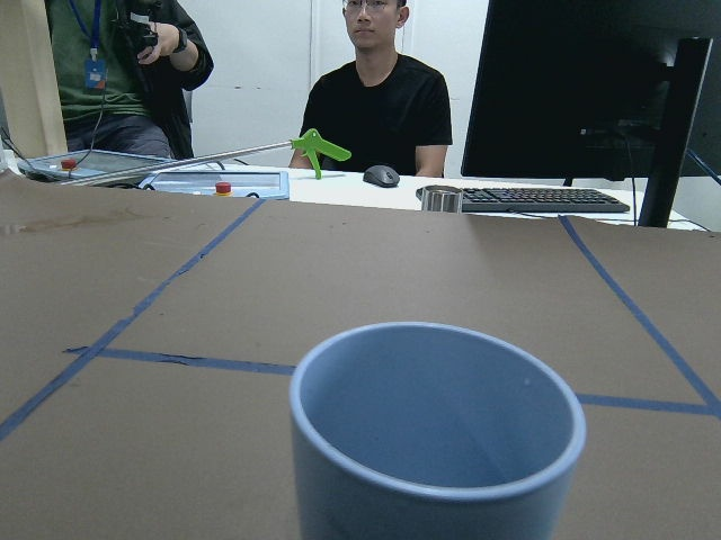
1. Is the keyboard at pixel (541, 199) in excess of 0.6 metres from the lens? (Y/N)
Y
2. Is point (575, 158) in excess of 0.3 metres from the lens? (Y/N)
Y
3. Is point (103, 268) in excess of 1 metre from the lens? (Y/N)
N
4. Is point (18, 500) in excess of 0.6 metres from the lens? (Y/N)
N
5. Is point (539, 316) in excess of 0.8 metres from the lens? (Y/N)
N
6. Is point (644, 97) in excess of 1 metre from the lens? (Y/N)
N
